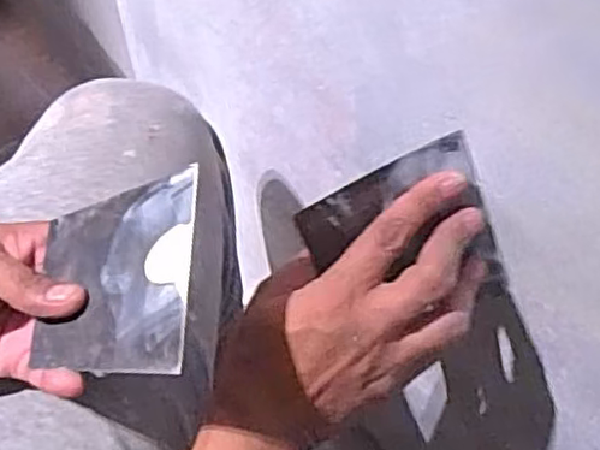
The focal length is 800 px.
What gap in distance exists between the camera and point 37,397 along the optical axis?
43.0 cm

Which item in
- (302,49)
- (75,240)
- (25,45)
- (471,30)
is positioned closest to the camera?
(471,30)

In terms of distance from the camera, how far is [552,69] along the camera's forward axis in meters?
0.331

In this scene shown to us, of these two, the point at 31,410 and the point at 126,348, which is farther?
the point at 31,410

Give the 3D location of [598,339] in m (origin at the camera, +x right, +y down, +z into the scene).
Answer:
(0.156, 0.060, 0.425)

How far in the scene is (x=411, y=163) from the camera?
0.421 meters

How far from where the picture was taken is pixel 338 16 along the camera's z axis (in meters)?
0.434

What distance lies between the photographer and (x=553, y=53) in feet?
1.066

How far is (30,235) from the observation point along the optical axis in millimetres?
416

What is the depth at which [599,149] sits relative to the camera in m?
0.337

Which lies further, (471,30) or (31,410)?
(31,410)

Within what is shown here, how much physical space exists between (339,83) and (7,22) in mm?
842

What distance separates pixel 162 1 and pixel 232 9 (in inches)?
4.22

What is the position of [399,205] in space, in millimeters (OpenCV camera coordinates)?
(52, -10, 417)

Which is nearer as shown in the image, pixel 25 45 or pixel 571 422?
pixel 571 422

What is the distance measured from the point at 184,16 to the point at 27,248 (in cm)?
24.4

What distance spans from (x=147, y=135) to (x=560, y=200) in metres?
0.234

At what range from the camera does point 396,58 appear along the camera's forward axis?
0.415 metres

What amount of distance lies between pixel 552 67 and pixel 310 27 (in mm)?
169

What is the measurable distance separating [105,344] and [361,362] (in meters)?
0.132

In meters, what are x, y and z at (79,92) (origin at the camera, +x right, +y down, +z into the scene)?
(-0.137, -0.083, 0.494)

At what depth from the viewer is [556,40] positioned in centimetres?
32.0

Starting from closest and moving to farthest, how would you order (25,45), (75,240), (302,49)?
(75,240)
(302,49)
(25,45)
